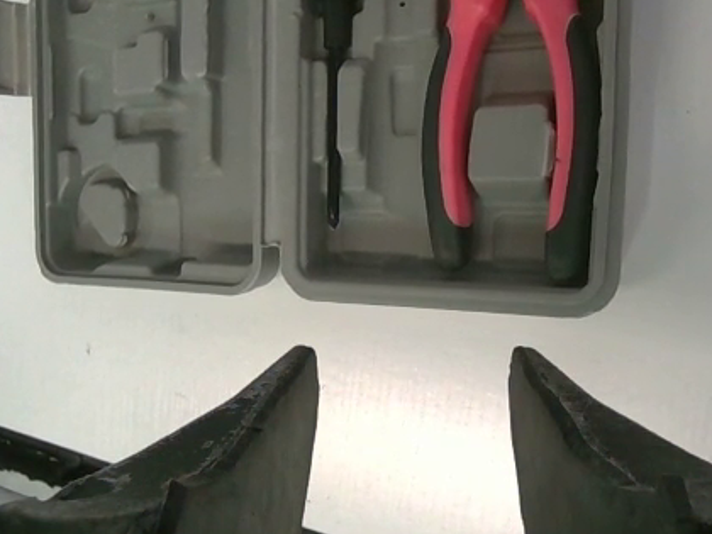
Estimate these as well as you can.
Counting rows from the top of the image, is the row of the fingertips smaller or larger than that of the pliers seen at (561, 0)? larger
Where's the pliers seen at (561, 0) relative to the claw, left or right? right
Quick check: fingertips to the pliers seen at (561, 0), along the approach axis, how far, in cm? 11.3
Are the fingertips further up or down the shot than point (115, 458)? up
